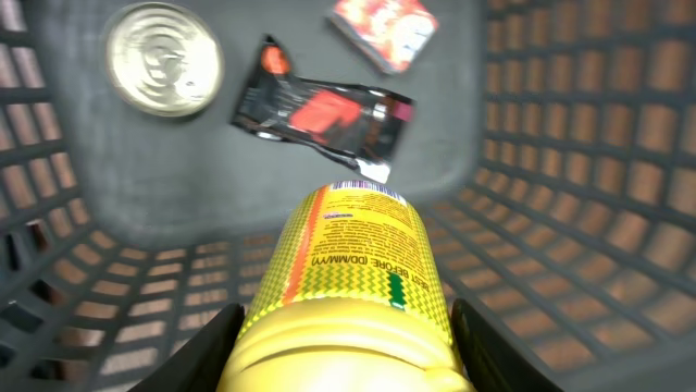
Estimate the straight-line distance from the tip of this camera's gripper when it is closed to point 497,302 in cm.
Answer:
17.6

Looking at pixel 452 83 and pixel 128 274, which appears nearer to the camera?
pixel 128 274

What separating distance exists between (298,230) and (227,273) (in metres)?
0.189

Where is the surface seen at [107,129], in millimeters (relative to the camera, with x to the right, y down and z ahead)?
(-189, -53, 274)

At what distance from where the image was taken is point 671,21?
197 millimetres

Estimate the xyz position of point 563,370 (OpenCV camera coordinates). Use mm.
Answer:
(113, 91, 183)

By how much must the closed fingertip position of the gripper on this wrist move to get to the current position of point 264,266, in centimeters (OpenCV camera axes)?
(-6.4, 2.0, 17.7)

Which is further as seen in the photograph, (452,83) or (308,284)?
(452,83)

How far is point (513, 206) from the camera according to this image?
1.022 ft

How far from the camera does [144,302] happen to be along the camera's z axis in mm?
236

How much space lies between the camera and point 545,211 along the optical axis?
0.285 m

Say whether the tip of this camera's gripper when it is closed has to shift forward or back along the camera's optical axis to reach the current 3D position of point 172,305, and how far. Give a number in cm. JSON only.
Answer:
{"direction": "forward", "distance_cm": 13.9}

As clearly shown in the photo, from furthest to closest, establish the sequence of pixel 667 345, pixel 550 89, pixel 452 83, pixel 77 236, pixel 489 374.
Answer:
pixel 452 83 → pixel 550 89 → pixel 77 236 → pixel 667 345 → pixel 489 374

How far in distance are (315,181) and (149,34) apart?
0.168 m

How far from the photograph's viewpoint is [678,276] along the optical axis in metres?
0.207

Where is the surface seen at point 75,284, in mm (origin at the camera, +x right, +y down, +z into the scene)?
(-179, 57, 229)

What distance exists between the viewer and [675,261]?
8.23 inches

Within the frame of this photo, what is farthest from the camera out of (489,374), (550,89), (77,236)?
(550,89)

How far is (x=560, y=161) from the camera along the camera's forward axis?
0.278m

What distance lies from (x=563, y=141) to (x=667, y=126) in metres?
0.068

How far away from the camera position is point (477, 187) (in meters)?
0.353

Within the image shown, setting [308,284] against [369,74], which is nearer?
[308,284]

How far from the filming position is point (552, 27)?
10.33 inches

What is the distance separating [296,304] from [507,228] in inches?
10.70

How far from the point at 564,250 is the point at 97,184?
0.363 metres

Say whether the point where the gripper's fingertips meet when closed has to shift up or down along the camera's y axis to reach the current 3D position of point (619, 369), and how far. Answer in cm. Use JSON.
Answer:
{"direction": "down", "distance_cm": 5.6}

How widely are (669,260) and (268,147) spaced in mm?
293
